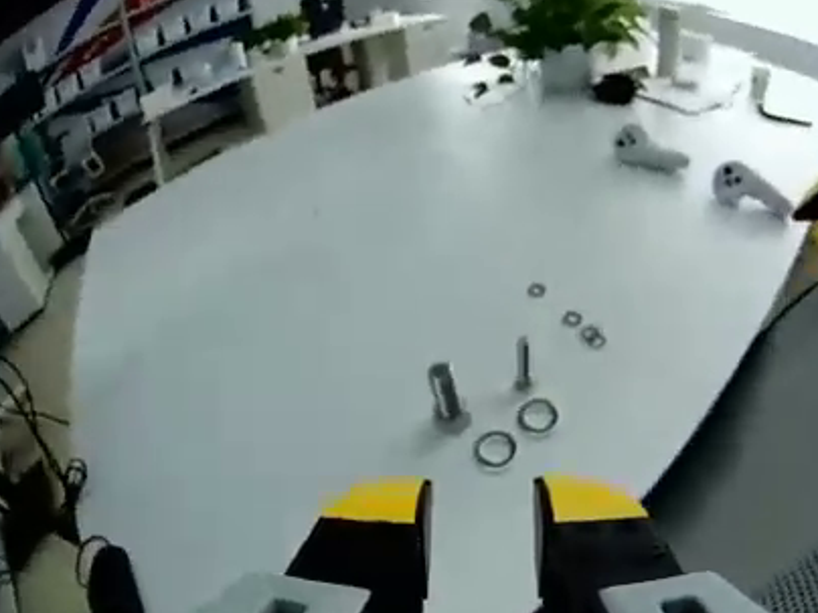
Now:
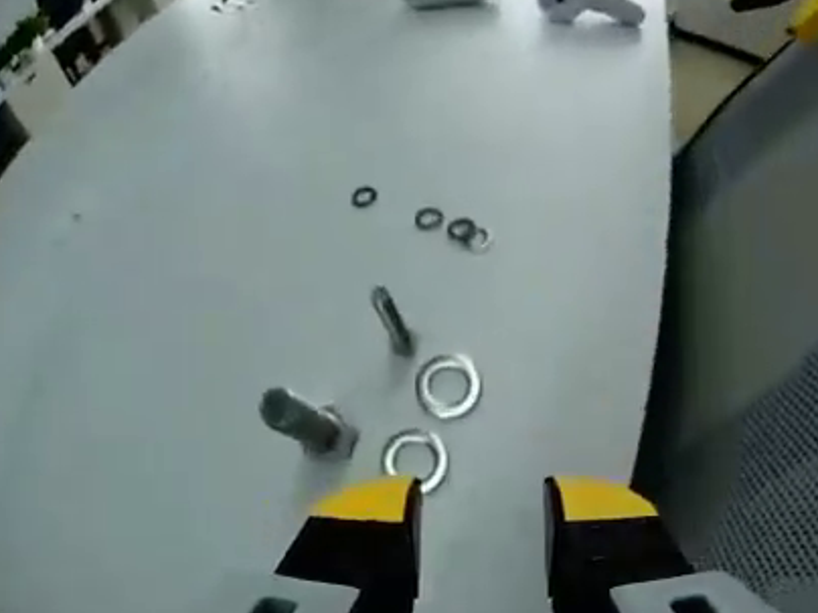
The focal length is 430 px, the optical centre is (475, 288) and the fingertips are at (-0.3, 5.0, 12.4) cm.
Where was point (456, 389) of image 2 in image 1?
[544, 421]
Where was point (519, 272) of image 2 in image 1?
[616, 370]
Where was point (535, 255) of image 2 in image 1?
[630, 364]
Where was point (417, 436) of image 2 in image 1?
[505, 438]
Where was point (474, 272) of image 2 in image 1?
[588, 360]
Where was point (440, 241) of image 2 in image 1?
[573, 335]
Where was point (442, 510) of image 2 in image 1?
[502, 488]
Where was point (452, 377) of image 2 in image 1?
[545, 413]
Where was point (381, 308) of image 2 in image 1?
[520, 350]
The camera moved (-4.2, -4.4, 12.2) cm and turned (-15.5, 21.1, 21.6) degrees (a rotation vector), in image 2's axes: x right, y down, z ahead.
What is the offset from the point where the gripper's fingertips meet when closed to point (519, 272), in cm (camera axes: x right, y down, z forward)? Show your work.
Same point in image 1: (616, 370)
Lens distortion: too large to triangulate
Depth by eye ≈ 26.8 cm
Right of the camera = (x - centre x) · depth / focal length = (519 - 475) · 26.8 / 430 = 2.7 cm
Down from the camera = (y - centre y) · depth / focal length = (272 - 288) · 26.8 / 430 = -1.0 cm
From the fingertips = (right, down, depth) - fingertips = (2.7, -1.0, 26.8) - (-0.3, 5.0, 12.4) = (3.0, -6.0, 14.4) cm
Would the fingertips close on that exact spot? no
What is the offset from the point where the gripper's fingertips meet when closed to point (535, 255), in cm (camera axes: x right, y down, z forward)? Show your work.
Same point in image 1: (630, 364)
Lens distortion: too large to triangulate
Depth by eye ≈ 27.3 cm
Right of the camera = (x - centre x) · depth / focal length = (535 - 475) · 27.3 / 430 = 3.8 cm
Down from the camera = (y - centre y) · depth / focal length = (255 - 288) · 27.3 / 430 = -2.1 cm
From the fingertips = (right, down, depth) - fingertips = (3.8, -2.1, 27.3) - (-0.3, 5.0, 12.4) = (4.1, -7.1, 14.9) cm
Would the fingertips close on that exact spot? no
